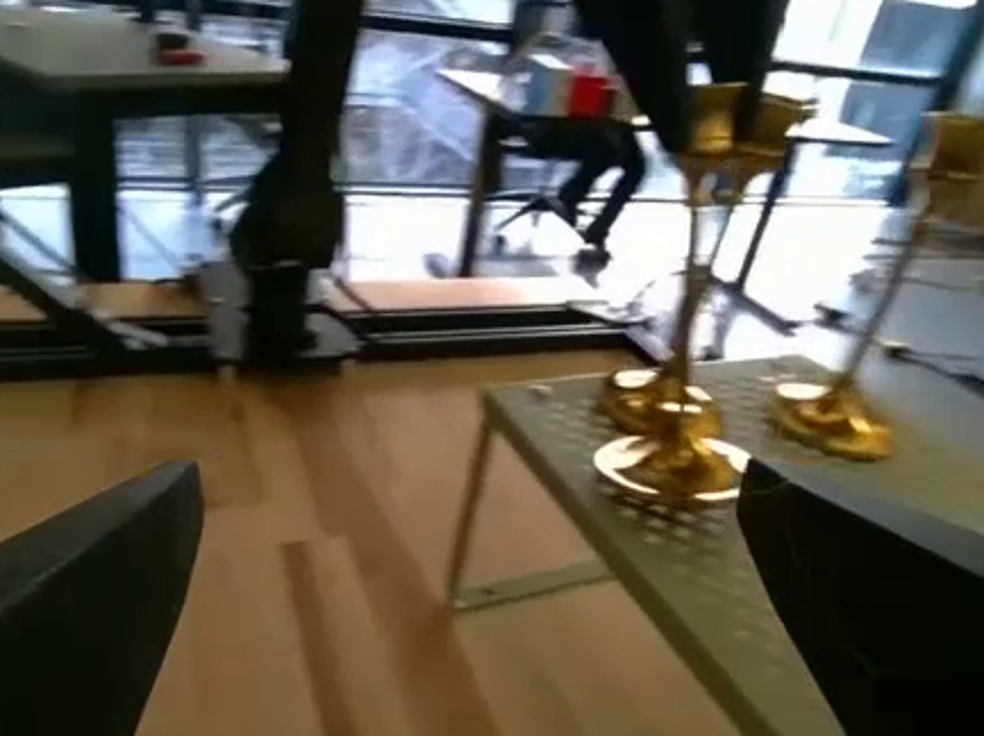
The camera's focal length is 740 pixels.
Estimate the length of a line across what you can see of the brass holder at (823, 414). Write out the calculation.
Actual size ≈ 16.5 cm
Edges: (822, 451), (955, 115)
Size in the image = sqrt((955 - 822)^2 + (451 - 115)^2) = 361 px
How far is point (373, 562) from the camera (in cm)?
47.5
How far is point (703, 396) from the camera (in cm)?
40.0
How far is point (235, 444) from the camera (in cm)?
56.6
